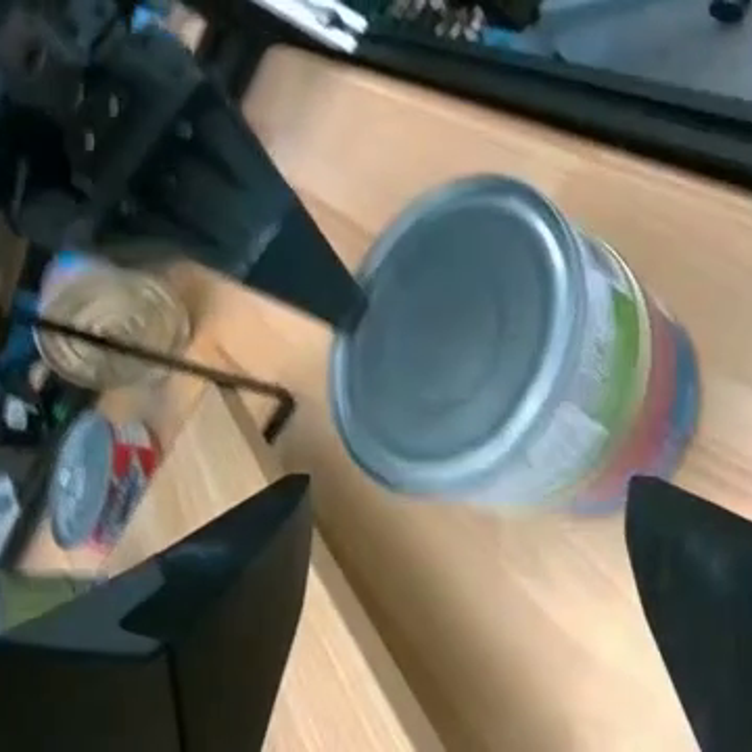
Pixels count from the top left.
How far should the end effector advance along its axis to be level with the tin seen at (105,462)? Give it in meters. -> About 0.263 m
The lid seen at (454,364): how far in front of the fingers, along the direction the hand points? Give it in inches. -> About 2.8 in
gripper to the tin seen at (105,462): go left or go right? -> Left
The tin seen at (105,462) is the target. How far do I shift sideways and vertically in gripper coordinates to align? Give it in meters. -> Left: 0.195 m / down: 0.125 m
